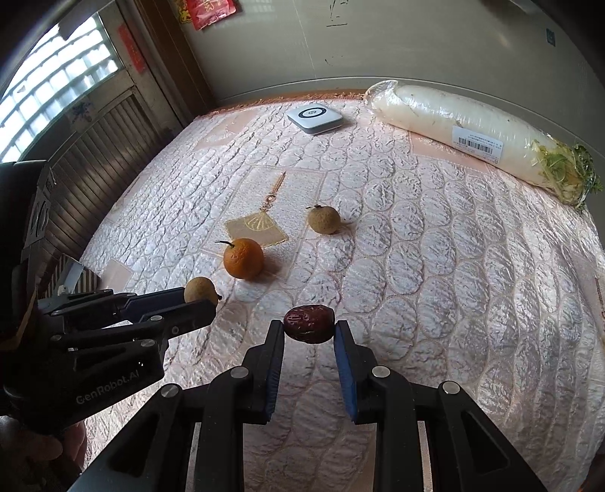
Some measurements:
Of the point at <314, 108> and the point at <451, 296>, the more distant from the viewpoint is the point at <314, 108>.
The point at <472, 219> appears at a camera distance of 165 mm.
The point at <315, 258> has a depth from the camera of 184 mm.
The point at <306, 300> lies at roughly 167 mm from the camera.
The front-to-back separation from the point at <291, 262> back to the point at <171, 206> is 95 mm.
